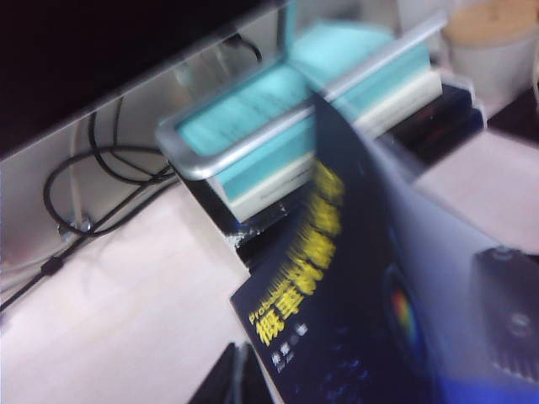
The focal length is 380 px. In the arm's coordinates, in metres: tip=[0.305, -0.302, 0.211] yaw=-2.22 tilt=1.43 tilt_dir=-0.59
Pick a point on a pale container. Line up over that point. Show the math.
Pale container: at (492, 42)
Where the gripper would land: below the picture
Error right in the picture ≈ 0.201 m
Error up in the picture ≈ 0.359 m
Picture right, in the arm's axes = (cos(yaw), sin(yaw)) = (cos(-2.22), sin(-2.22)) = (-0.605, -0.797)
Picture up, in the arm's axes = (-sin(yaw), cos(yaw)) = (0.797, -0.605)
Move = error right × picture right + error up × picture up = 0.201 × (-0.605, -0.797) + 0.359 × (0.797, -0.605) = (0.165, -0.377) m
Goal = tip + move = (0.305, -0.302) + (0.165, -0.377) = (0.470, -0.679) m
Length of the move = √(0.165² + (-0.377)²) = 0.412 m
Lined up before moving (within 0.02 m)? 0.412 ≥ 0.02, so no
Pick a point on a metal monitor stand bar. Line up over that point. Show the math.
Metal monitor stand bar: at (253, 144)
Where the gripper would land: below the picture
Error right in the picture ≈ -0.042 m
Error up in the picture ≈ 0.249 m
Picture right, in the arm's axes = (cos(yaw), sin(yaw)) = (cos(-2.22), sin(-2.22)) = (-0.605, -0.797)
Picture up, in the arm's axes = (-sin(yaw), cos(yaw)) = (0.797, -0.605)
Move = error right × picture right + error up × picture up = -0.042 × (-0.605, -0.797) + 0.249 × (0.797, -0.605) = (0.224, -0.117) m
Goal = tip + move = (0.305, -0.302) + (0.224, -0.117) = (0.529, -0.419) m
Length of the move = √(0.224² + (-0.117)²) = 0.253 m
Lined up before moving (within 0.02 m)? 0.253 ≥ 0.02, so no
